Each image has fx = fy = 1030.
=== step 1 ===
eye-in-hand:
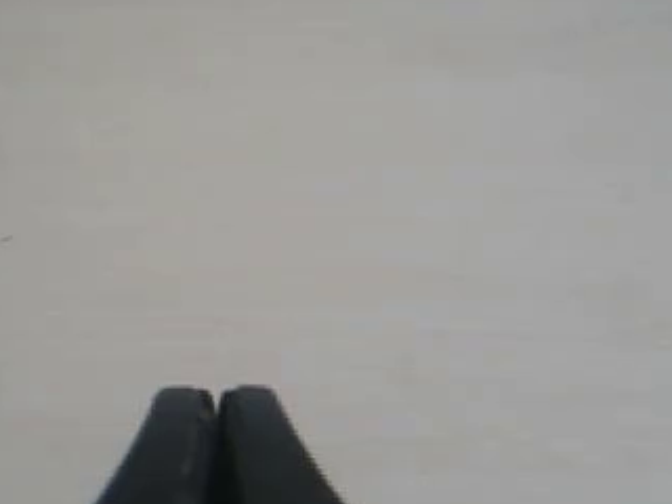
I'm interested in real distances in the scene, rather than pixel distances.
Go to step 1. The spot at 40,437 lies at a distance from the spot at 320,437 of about 9.6 cm.
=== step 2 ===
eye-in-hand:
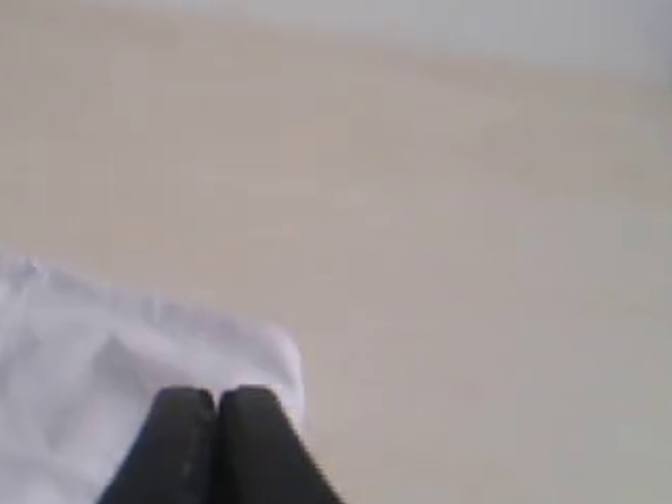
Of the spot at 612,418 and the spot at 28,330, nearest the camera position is the spot at 28,330.
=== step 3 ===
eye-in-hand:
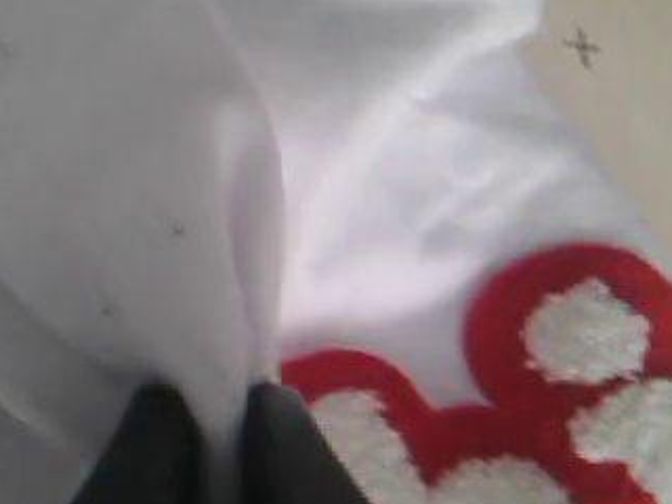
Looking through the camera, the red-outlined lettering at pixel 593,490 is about 18.9 cm away.
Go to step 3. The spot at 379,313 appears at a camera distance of 20.4 cm.
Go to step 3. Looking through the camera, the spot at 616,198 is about 22.2 cm away.
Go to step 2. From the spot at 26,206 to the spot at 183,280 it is 8.3 cm.
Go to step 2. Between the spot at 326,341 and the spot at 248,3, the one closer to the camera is the spot at 326,341.
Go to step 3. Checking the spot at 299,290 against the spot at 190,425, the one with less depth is the spot at 190,425.
